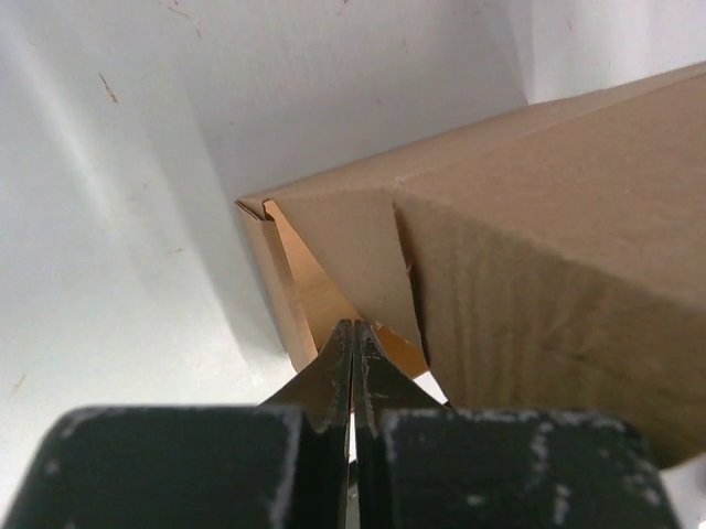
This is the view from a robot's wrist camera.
Input: What distance is the spot at pixel x=328, y=85 from the camera at?
Output: ~8 inches
Input: What distance is the spot at pixel x=287, y=109 from the camera at?
Output: ~7 inches
Input: What distance is the spot at pixel x=619, y=31 from the camera at?
Output: ~11 inches
